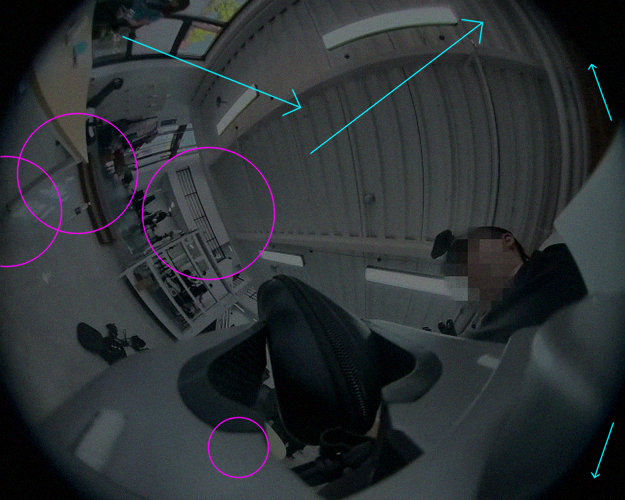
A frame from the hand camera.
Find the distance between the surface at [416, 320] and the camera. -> 2.04 m.
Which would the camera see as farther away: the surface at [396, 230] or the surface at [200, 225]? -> The surface at [200, 225].
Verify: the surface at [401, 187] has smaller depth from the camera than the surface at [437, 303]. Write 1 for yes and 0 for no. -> 1
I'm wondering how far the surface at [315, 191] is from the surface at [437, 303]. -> 2.40 m.
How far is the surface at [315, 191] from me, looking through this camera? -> 1.99 m.
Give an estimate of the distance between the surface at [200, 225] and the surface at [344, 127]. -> 9.34 m.
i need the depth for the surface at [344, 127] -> 1.35 m.
